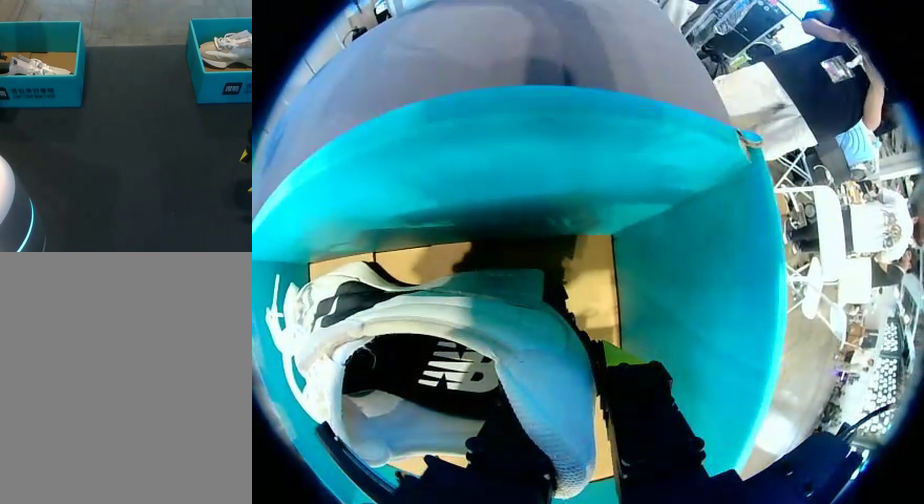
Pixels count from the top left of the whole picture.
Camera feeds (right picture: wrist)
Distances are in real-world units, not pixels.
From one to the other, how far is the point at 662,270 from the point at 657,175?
5.9cm

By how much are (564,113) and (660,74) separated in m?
0.312

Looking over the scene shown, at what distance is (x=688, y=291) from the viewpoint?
0.305 ft

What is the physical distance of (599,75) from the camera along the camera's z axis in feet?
0.638

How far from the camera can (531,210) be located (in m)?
0.095

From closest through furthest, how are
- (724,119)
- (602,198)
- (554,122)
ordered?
1. (554,122)
2. (602,198)
3. (724,119)

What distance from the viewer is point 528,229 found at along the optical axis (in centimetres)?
13.0

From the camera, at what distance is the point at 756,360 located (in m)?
0.053

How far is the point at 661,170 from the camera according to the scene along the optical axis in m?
0.064

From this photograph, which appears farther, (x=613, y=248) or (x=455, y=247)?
(x=613, y=248)

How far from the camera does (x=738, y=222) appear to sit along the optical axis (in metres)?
0.061

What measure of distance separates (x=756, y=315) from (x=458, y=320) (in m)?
0.105

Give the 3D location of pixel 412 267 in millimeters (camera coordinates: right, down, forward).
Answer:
(-139, 8, 138)

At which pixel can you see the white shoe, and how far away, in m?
[464,327], 0.070 m

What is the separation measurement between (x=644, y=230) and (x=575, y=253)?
0.062m

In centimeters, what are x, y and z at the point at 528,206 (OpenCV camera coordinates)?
(-2.4, -2.1, 8.9)

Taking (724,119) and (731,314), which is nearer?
(731,314)

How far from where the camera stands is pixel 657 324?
0.122m
